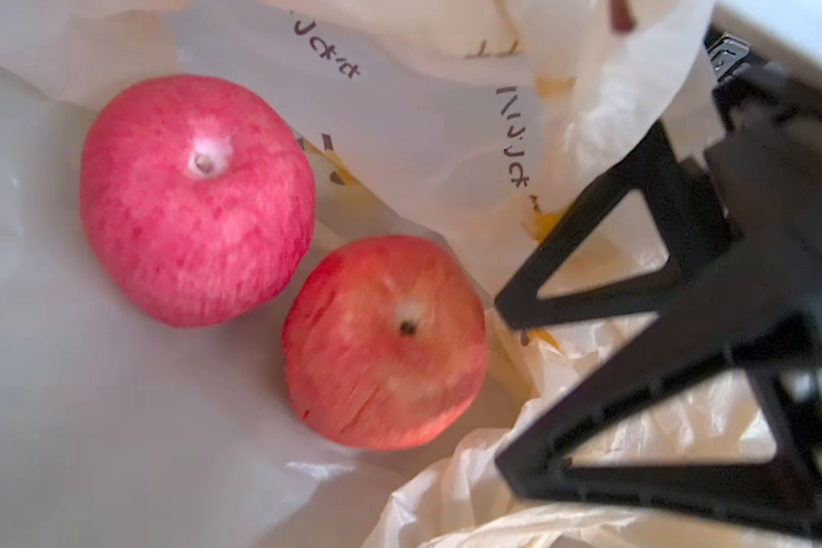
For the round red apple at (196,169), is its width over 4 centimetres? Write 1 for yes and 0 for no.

1

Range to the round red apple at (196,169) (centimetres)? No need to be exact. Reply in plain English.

17 centimetres from the camera.

